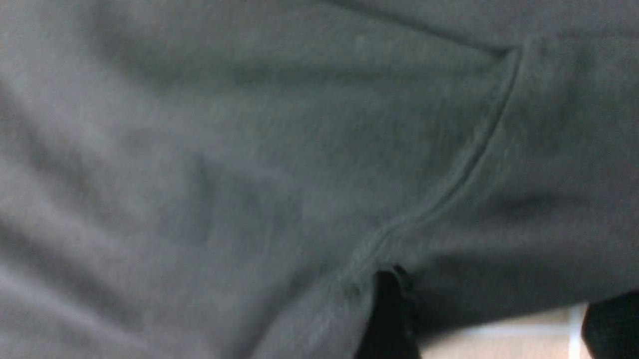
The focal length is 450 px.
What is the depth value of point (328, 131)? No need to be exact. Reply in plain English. Depth: 138 mm.
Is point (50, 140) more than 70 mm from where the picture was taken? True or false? true
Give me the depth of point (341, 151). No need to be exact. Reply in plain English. Approximately 139 mm.
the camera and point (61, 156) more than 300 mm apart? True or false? false
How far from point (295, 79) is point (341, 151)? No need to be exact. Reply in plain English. Around 26 mm, point to point.
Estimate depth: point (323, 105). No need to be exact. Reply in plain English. Looks like 138 mm.
